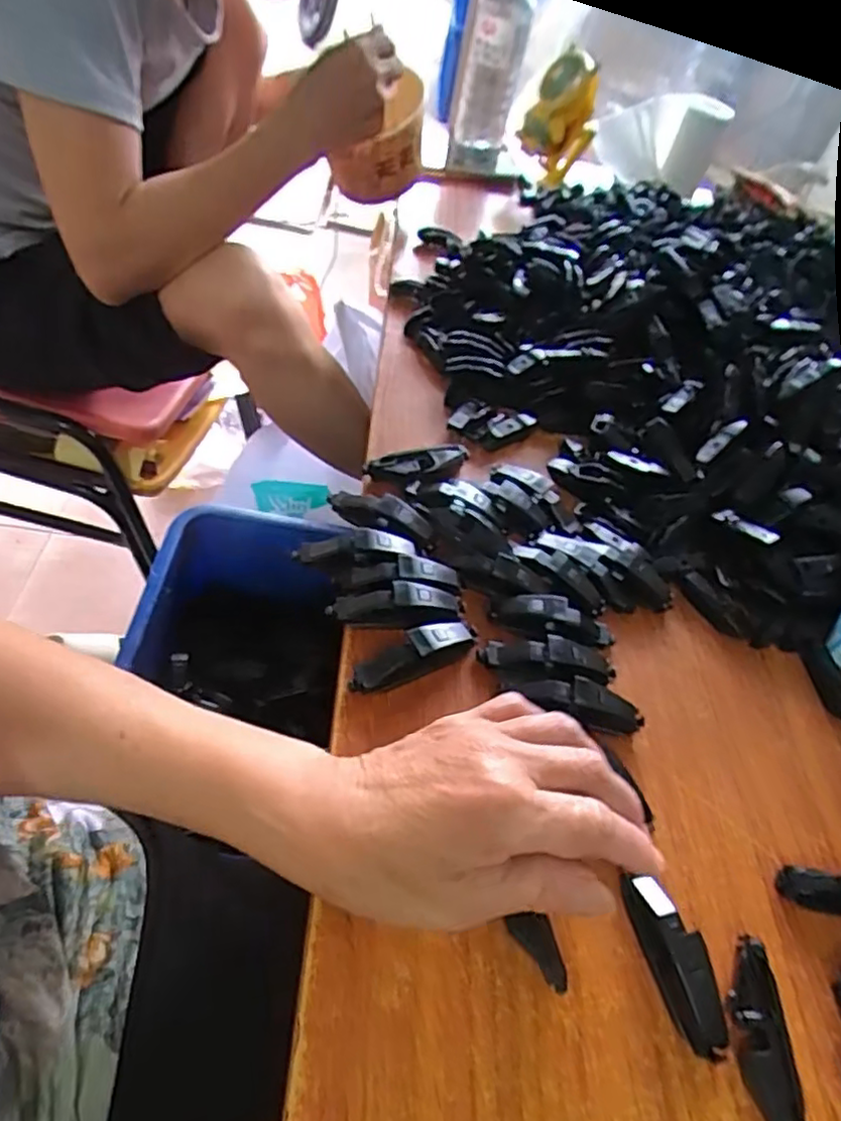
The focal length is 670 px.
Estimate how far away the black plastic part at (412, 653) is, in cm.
37.5
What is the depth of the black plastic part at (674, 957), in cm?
29.9
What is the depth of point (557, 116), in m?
0.837
